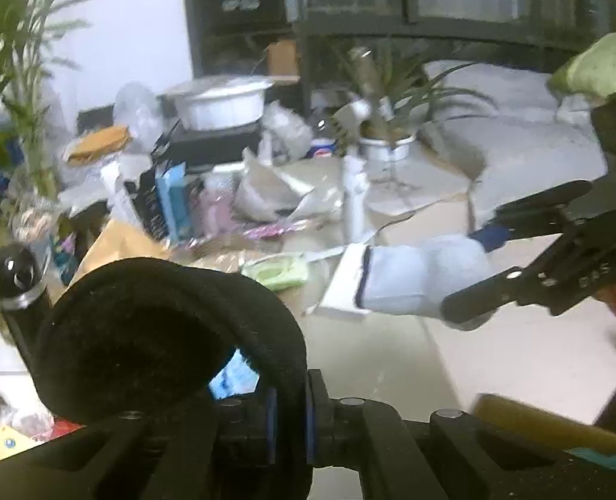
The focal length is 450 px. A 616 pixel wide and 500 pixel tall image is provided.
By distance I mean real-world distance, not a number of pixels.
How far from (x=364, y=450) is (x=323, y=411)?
2.0 cm

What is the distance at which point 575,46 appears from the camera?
1.961 m

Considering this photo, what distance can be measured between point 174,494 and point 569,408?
3.710 feet

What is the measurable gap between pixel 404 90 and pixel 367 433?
1912mm

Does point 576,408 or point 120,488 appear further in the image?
point 576,408

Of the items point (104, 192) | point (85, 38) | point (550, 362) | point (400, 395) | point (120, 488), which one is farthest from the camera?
point (85, 38)

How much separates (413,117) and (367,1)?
0.696m

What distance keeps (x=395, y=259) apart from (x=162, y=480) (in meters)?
0.227

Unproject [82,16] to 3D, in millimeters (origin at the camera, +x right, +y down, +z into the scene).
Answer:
(-762, -825, 1222)

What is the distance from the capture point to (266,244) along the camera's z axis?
814 millimetres

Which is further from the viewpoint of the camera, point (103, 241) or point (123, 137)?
point (123, 137)

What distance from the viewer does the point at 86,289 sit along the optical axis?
0.124m

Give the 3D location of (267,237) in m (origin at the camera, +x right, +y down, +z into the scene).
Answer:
(-0.078, -0.024, 0.856)

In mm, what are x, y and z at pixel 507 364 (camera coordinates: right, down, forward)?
(544, 302, 1081)

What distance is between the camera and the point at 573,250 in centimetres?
20.9

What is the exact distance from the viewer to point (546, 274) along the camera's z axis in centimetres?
21.0

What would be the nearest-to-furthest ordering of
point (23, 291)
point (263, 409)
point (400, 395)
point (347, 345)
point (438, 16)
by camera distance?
1. point (263, 409)
2. point (23, 291)
3. point (400, 395)
4. point (347, 345)
5. point (438, 16)

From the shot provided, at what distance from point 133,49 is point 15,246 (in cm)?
117.7

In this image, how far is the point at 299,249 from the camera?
0.832m

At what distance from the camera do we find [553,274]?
208 mm

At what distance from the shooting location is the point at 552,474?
61 mm

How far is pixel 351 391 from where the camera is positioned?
525mm

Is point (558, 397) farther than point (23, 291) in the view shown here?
Yes
